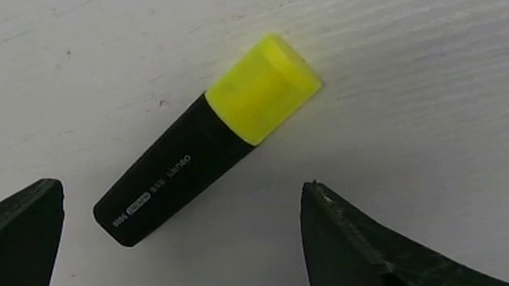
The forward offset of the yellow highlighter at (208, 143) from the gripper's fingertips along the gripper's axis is 3.7cm.
